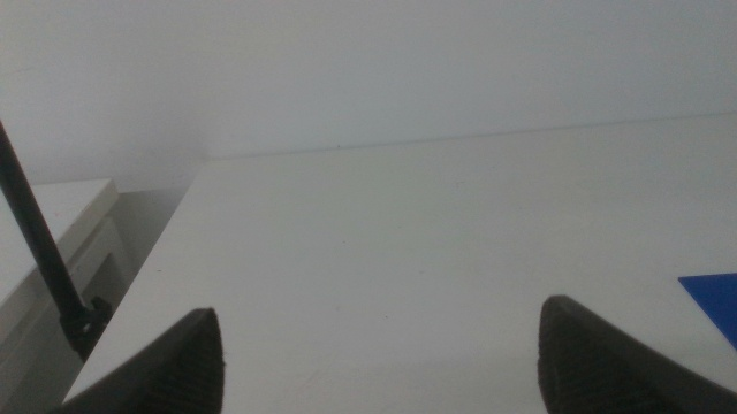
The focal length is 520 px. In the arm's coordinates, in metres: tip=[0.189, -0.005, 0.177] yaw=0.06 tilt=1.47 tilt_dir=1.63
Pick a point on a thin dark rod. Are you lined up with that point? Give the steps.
Thin dark rod: pixel (47, 259)
Where the gripper would land, going straight down: below the picture
Offset right in the picture ≈ -0.275 m
Offset up in the picture ≈ 0.271 m
Picture right, in the arm's axes = (cos(yaw), sin(yaw)) = (cos(0.06), sin(0.06)) = (0.998, 0.060)
Picture up, in the arm's axes = (-sin(yaw), cos(yaw)) = (-0.060, 0.998)
Move = offset right * picture right + offset up * picture up = -0.275 * (0.998, 0.060) + 0.271 * (-0.060, 0.998) = (-0.291, 0.254) m
Target = tip + move = (0.189, -0.005) + (-0.291, 0.254) = (-0.102, 0.249) m
Distance to move = sqrt((-0.291)^2 + 0.254^2) = 0.386 m
Lined up (within 0.02 m)? 0.386 >= 0.02, so no
